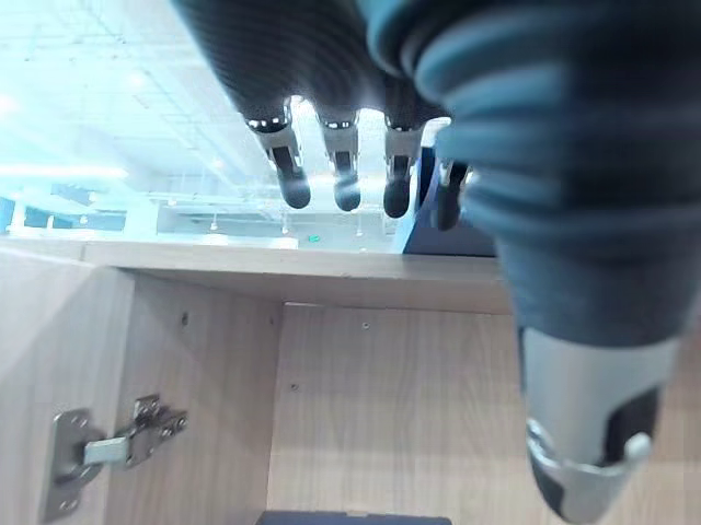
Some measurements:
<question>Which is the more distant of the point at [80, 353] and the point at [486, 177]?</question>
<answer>point at [80, 353]</answer>
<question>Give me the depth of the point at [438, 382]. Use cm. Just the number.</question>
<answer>47.6</answer>
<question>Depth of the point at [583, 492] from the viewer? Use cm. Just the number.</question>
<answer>7.4</answer>
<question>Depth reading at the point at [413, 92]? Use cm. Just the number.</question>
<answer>9.9</answer>
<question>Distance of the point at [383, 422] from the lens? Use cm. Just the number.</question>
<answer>47.0</answer>
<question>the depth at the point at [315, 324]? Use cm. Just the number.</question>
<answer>48.8</answer>
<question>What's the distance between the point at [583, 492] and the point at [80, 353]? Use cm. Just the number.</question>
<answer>21.2</answer>
